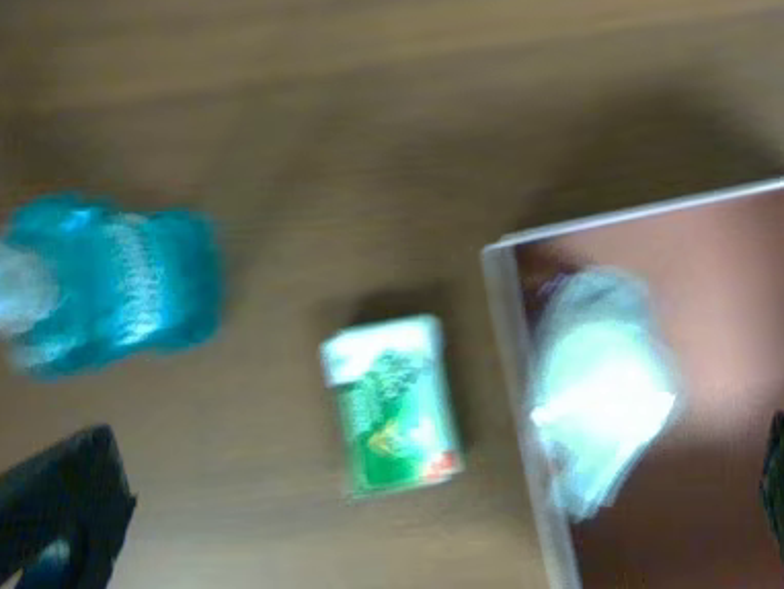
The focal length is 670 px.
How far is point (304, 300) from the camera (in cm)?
40.0
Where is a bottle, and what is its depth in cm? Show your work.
Pixel: (93, 288)
Edge pixels: (43, 197), (81, 370)
Span in pixels = sqrt((81 - 43)**2 + (370 - 197)**2) = 177 px
Actual span ~ 7.7 cm
Depth = focal length * actual span / span in pixels = 670 * 7.7 / 177 = 29.1 cm
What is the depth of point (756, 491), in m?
0.368
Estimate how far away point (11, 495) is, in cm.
7.2
